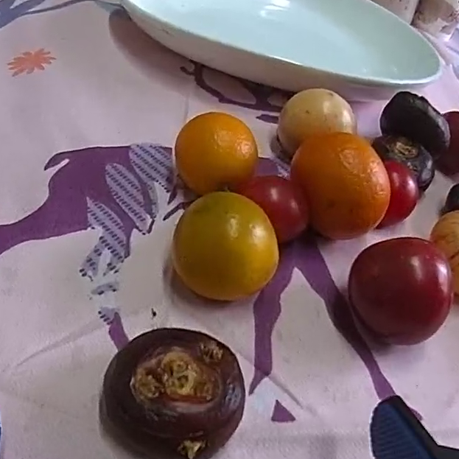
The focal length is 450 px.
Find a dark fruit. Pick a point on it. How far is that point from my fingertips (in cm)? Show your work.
Where the fingertips would meet: pixel (183, 394), depth ≈ 13.1 cm
Dark fruit: pixel (172, 390), depth ≈ 12.3 cm
Forward = object depth - fingertip depth = 12.3 - 13.1 = -0.8 cm
Right of the fingertips ≈ -0.3 cm
Down from the fingertips ≈ -0.3 cm
Straight-line distance = √(forward² + right² + down²) = √((-0.8)² + (-0.3)² + (-0.3)²) = 0.9 cm
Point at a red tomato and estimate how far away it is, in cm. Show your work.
Position in the image: (283, 201)
Opposite edges: (255, 176), (304, 231)
Apparent size = √((304 - 255)² + (231 - 176)²) = 74 px
True size ≈ 2.9 cm
Distance from the camera = focal length × true size / apparent size = 450 × 2.9 / 74 = 17.6 cm
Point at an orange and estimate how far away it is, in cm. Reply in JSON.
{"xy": [344, 181], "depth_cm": 16.9}
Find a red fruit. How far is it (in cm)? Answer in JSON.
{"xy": [401, 281], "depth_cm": 14.4}
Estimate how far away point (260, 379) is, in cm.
15.0
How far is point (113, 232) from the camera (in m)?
0.182
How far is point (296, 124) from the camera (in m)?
0.207
